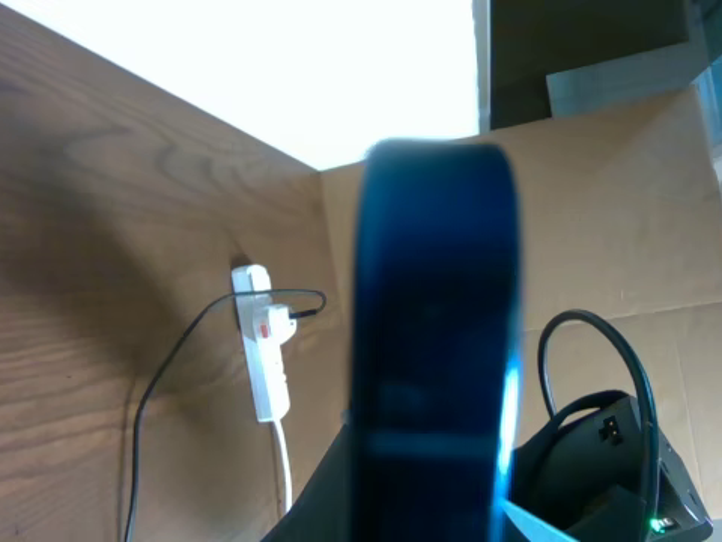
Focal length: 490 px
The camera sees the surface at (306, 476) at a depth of 76 centimeters.
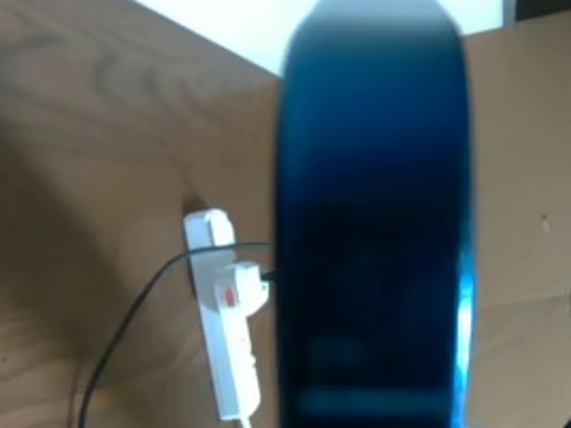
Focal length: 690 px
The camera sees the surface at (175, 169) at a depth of 70 centimeters.
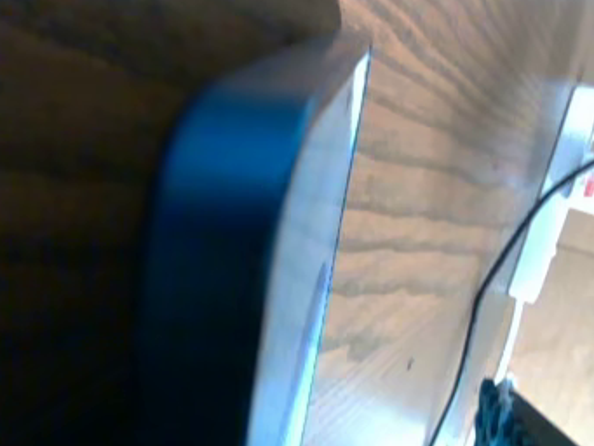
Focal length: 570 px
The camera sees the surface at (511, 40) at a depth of 22 centimeters.
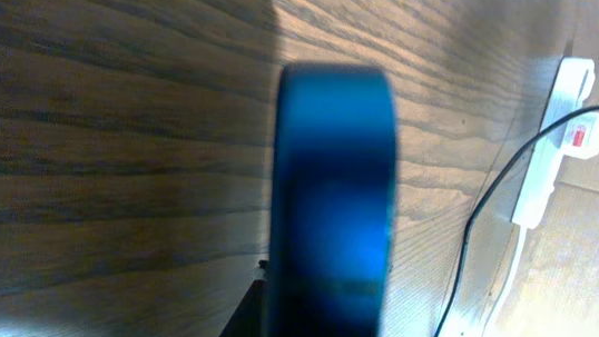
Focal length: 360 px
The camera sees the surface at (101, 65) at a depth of 7 centimeters.
